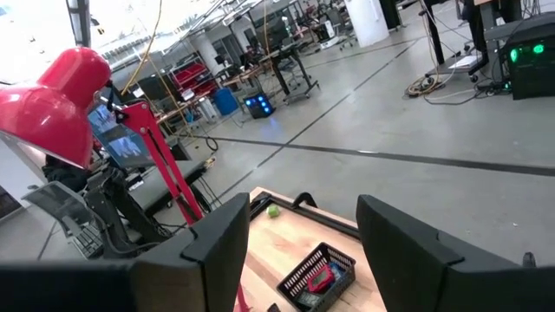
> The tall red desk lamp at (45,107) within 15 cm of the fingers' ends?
nope
